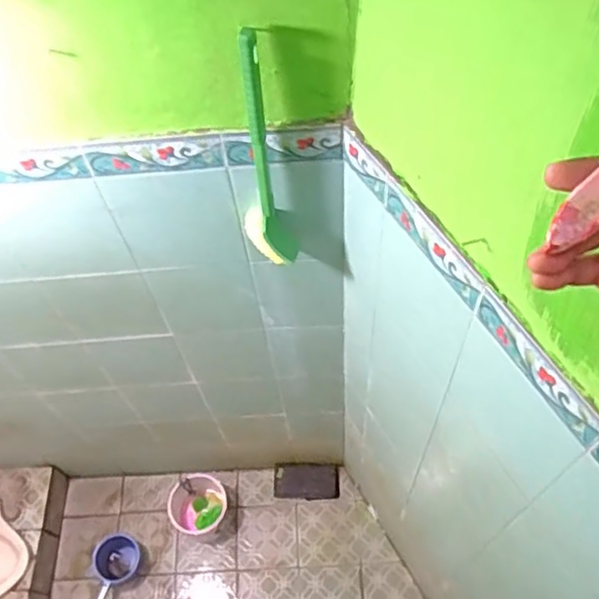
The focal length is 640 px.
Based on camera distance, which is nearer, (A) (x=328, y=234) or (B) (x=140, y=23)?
(B) (x=140, y=23)

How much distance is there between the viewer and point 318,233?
3.750 ft

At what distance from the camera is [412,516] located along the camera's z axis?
1.743 meters

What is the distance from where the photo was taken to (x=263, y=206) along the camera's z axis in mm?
1003

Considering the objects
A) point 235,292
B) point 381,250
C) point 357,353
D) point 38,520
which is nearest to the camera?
point 381,250

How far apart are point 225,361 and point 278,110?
824 mm

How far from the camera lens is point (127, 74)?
834mm

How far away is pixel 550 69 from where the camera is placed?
653 mm

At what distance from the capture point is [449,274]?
2.666 ft

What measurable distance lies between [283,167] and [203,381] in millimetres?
821

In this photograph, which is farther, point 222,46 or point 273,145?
point 273,145

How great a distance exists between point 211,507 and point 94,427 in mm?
495

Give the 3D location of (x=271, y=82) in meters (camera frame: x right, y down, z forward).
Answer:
(-0.038, -0.294, 0.862)

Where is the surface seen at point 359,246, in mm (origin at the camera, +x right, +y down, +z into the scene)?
(104, -92, 1100)

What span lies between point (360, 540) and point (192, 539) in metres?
0.585

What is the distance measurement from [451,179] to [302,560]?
1775 mm

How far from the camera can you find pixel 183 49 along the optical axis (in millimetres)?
795

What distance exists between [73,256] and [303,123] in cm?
51.7

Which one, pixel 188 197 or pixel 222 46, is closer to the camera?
pixel 222 46

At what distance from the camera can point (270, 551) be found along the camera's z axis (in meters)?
2.221

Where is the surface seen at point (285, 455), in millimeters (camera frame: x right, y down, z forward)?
(-49, 550, 2241)

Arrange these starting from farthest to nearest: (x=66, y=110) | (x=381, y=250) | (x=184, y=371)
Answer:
(x=184, y=371) → (x=381, y=250) → (x=66, y=110)

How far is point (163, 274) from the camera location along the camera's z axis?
4.021 feet
